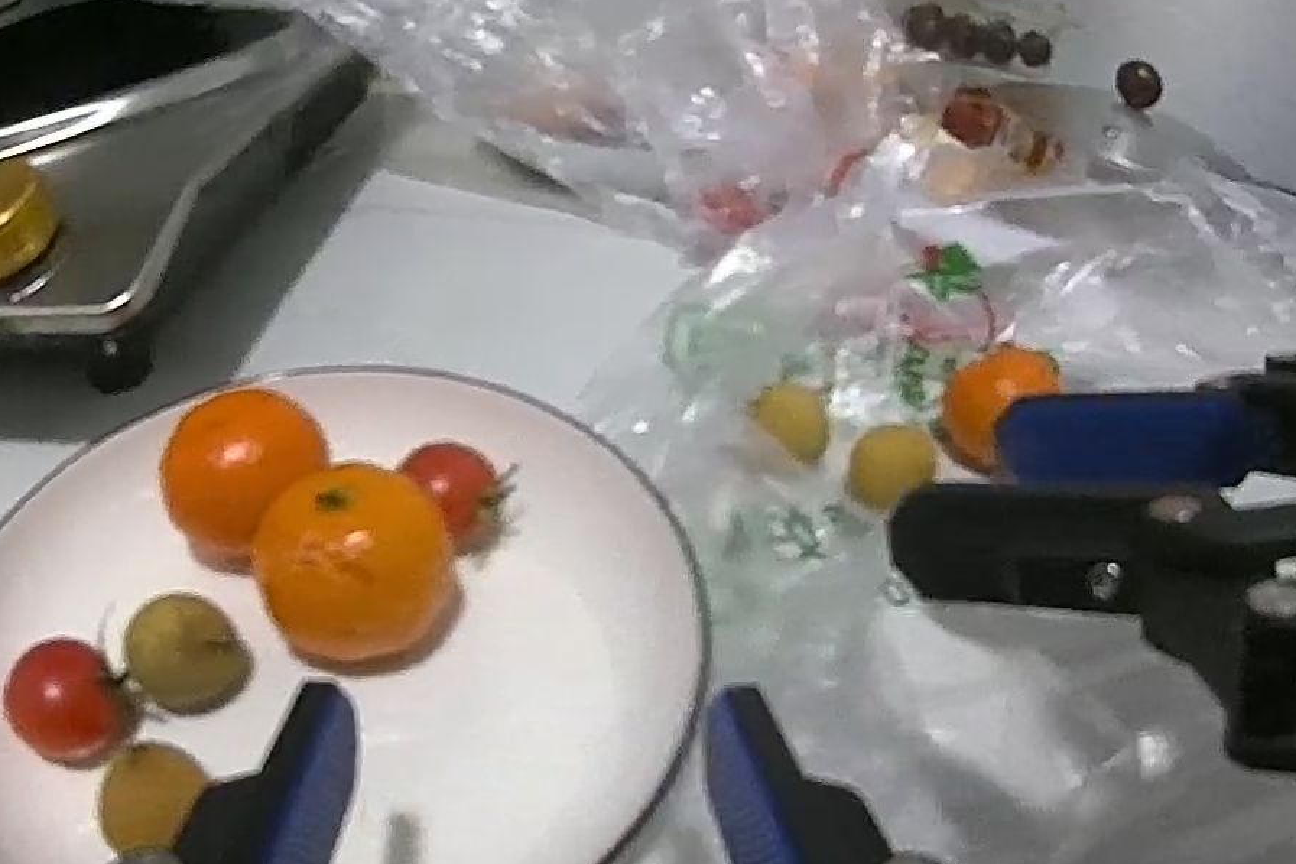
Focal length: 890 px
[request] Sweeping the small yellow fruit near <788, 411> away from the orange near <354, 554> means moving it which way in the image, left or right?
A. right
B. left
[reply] A.
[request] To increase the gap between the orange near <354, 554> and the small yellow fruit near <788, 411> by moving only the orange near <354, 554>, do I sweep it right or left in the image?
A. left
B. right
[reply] A.
